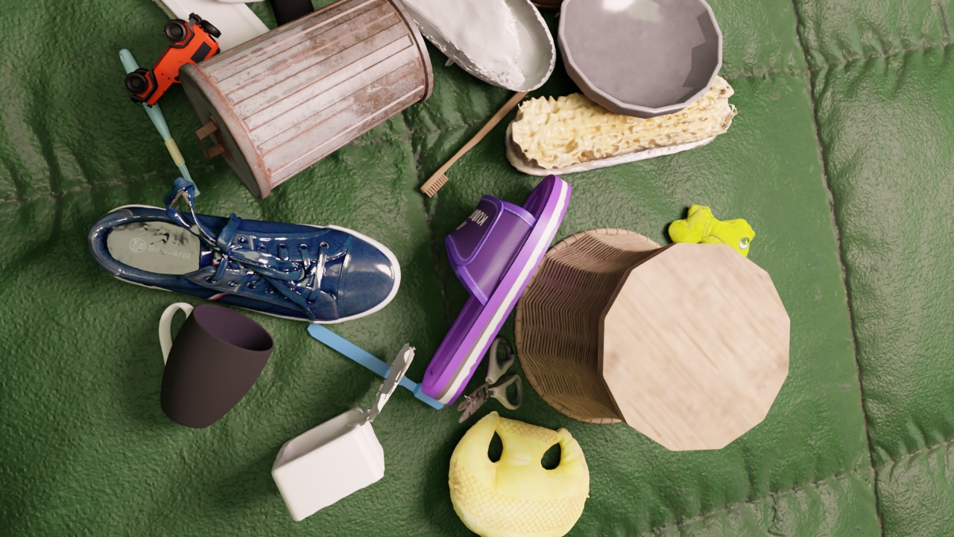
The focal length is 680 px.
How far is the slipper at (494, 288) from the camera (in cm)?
70.8
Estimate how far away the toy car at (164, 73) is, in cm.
63.7
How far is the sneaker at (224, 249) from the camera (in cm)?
64.6
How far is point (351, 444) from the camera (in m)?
0.635
